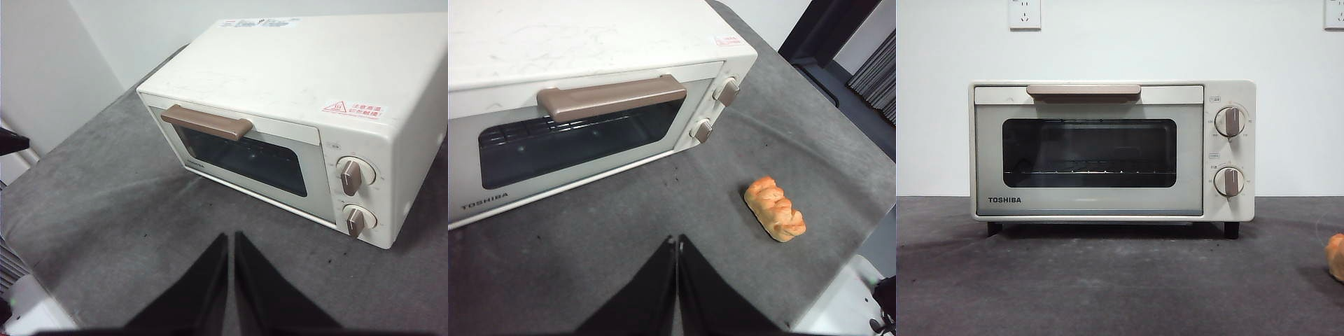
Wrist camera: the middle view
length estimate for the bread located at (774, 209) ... 0.103 m.
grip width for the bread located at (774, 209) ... 0.060 m.
